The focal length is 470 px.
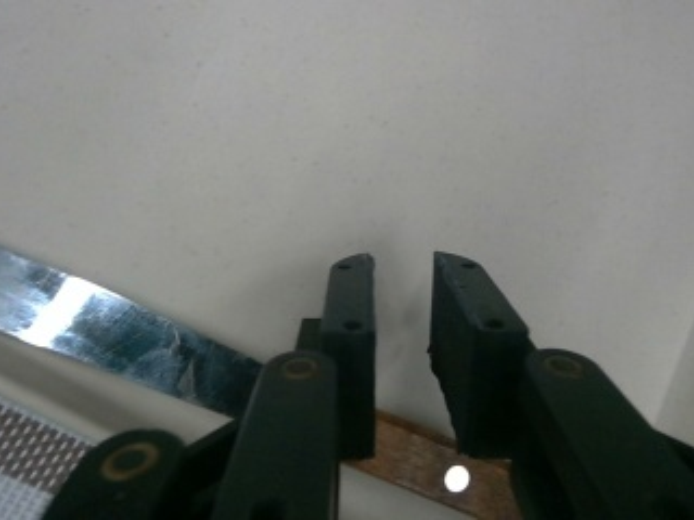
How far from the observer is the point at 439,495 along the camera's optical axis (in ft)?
0.327

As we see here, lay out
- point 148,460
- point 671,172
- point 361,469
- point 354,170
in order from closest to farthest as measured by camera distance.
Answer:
1. point 148,460
2. point 361,469
3. point 354,170
4. point 671,172

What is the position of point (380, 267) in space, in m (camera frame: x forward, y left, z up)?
(0.119, -0.009, -0.002)

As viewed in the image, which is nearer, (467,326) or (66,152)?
(467,326)

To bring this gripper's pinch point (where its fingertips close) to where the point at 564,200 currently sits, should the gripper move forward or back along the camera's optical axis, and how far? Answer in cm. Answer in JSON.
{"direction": "forward", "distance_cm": 2.4}

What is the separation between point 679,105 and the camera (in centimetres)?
15.2

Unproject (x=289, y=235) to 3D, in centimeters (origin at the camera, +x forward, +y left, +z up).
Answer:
(11.6, 1.4, 0.6)

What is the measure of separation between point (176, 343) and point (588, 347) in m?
0.113

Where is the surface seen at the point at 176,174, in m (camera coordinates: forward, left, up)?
(0.111, 0.040, 0.020)

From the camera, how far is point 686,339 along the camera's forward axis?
0.143 metres

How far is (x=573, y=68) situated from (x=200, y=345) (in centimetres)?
13.5

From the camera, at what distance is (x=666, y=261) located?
0.145 metres

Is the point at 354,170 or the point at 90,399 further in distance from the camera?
the point at 354,170

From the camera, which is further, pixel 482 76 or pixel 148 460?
pixel 482 76

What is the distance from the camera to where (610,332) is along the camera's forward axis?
0.449ft

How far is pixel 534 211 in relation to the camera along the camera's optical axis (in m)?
0.134

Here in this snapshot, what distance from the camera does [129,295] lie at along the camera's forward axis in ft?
0.348

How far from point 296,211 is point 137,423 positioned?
0.059 meters

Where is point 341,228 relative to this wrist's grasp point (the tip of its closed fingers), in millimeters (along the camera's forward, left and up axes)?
(7, 15, 15)

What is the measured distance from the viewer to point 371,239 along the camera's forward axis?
12.1cm

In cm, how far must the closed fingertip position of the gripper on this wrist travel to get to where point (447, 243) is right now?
2.3

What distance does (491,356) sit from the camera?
0.072 metres

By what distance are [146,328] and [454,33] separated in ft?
0.371

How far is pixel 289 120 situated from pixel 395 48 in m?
0.037

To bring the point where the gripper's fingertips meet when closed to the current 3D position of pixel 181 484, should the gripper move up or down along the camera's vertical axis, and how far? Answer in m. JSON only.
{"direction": "down", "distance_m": 0.019}

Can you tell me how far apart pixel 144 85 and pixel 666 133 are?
15.7 centimetres

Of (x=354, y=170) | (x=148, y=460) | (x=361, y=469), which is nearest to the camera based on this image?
(x=148, y=460)
